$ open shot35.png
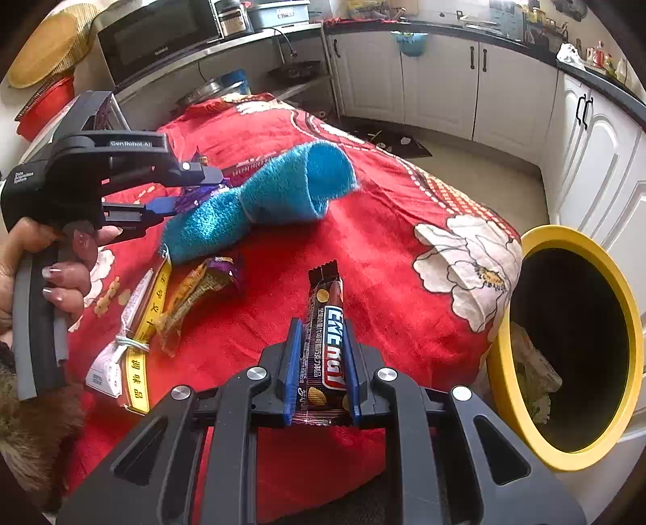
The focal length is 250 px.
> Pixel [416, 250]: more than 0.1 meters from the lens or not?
Yes
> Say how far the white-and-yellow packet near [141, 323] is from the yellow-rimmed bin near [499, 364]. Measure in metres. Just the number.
0.258
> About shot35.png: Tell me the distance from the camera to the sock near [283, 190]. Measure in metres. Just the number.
0.146
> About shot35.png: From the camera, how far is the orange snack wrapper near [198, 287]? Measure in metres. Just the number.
0.139
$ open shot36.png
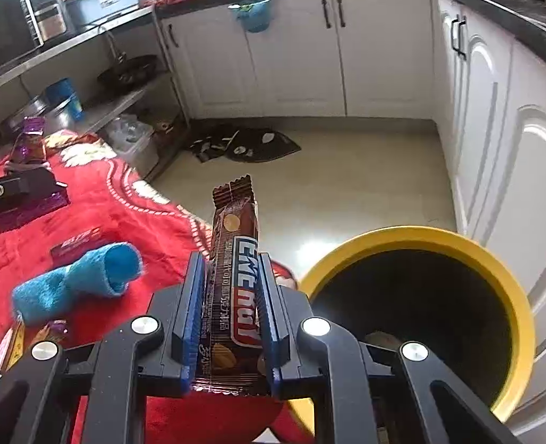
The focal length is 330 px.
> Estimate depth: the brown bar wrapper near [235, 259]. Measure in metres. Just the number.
0.113
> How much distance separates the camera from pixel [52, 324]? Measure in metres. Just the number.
0.246
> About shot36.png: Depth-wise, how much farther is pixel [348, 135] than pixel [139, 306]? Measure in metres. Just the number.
1.221
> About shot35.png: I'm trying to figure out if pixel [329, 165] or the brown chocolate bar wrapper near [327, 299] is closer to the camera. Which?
brown chocolate bar wrapper near [327, 299]
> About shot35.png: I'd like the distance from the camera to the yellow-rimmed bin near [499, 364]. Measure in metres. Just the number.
0.139
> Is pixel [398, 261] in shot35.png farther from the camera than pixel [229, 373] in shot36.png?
Yes
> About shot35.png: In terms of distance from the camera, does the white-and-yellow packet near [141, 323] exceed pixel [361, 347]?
Yes
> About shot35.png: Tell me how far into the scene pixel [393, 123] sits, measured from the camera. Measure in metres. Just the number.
1.283
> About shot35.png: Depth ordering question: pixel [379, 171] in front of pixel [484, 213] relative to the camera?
No
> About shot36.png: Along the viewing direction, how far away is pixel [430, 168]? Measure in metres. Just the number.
1.232
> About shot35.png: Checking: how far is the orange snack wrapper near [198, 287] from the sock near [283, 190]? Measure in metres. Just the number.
0.079
